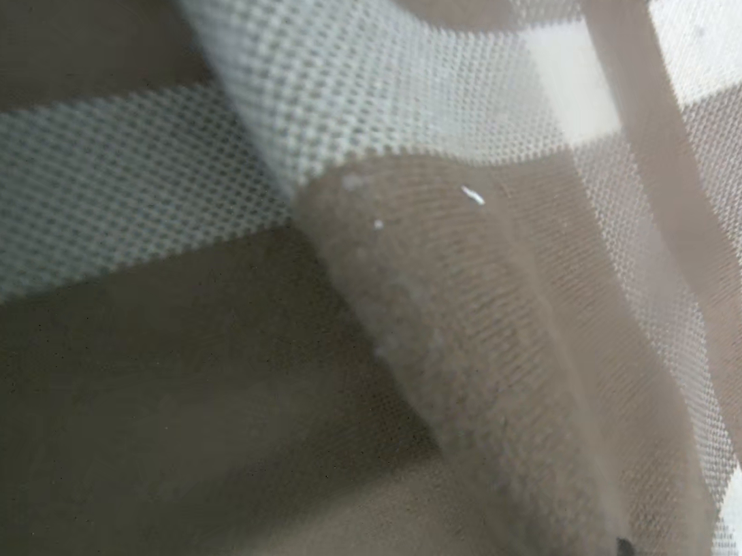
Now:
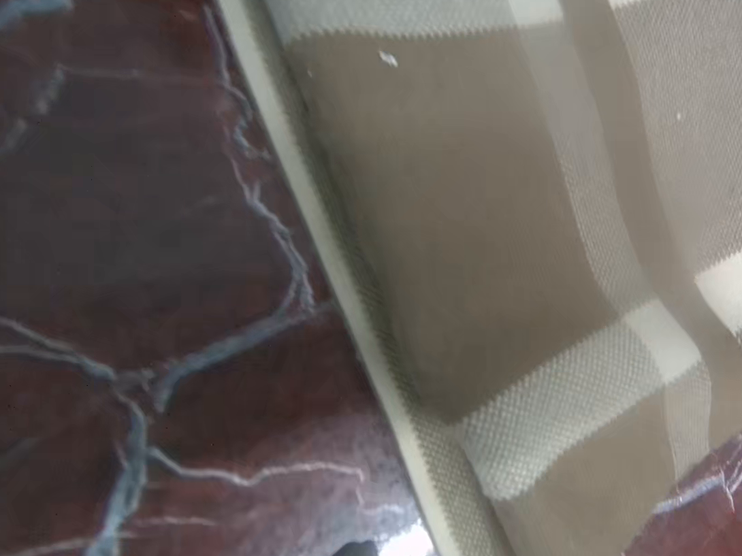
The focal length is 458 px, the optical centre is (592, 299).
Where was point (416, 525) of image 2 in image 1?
out of view
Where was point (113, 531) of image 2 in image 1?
out of view
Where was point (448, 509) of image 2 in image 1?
out of view
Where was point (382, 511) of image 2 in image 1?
out of view
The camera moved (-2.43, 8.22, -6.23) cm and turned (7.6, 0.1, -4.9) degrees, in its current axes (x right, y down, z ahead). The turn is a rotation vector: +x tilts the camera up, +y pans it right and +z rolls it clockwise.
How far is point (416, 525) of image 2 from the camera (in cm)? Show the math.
Match in image 1: out of view, so can't triangulate
Depth ~ 17.4 cm
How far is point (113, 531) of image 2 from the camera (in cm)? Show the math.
Match in image 1: out of view, so can't triangulate
Depth ~ 13.1 cm
